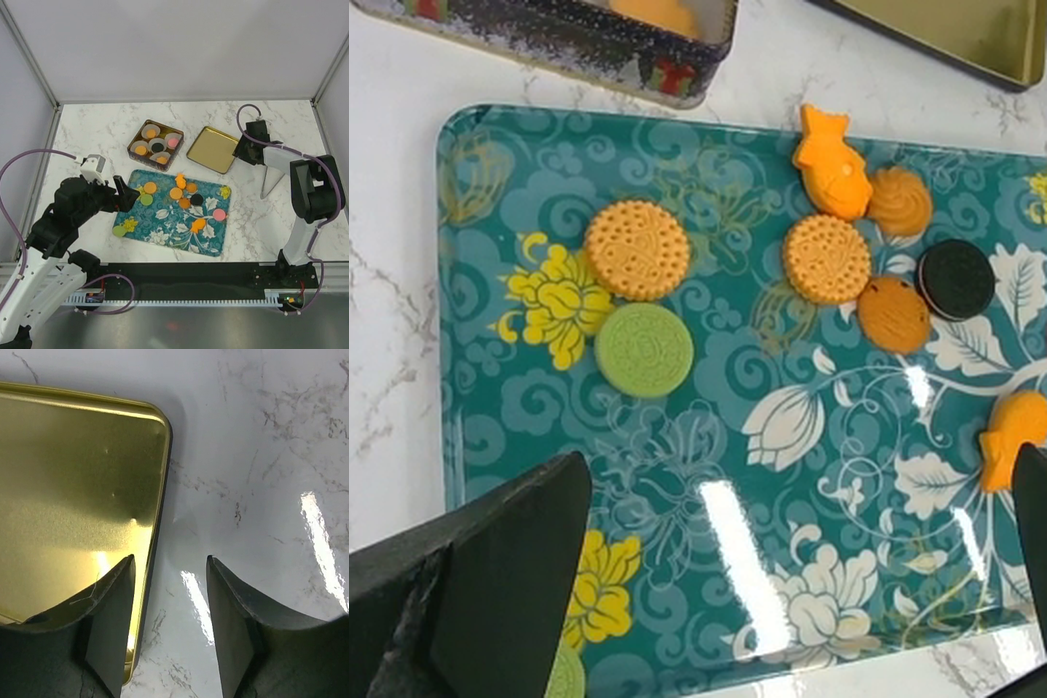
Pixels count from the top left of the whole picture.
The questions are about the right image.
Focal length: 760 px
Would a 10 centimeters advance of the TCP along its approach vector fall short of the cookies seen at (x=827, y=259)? yes
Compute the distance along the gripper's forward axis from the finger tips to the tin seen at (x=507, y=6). 24.9 centimeters
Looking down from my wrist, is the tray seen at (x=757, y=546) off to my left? yes
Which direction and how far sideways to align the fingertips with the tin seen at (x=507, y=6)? left: 12.7 centimeters
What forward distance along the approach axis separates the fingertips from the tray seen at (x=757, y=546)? 8.3 centimeters
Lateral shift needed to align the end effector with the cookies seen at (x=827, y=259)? right: 1.4 centimeters
